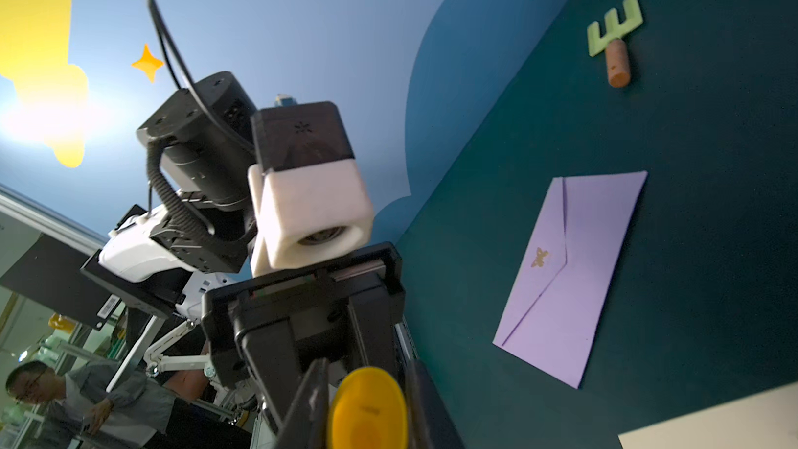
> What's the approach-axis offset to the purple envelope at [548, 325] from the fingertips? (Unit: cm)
19.8 centimeters
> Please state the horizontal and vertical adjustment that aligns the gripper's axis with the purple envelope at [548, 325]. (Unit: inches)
right: 7.8 inches, then down: 7.4 inches
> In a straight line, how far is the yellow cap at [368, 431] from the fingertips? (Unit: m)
0.017 meters
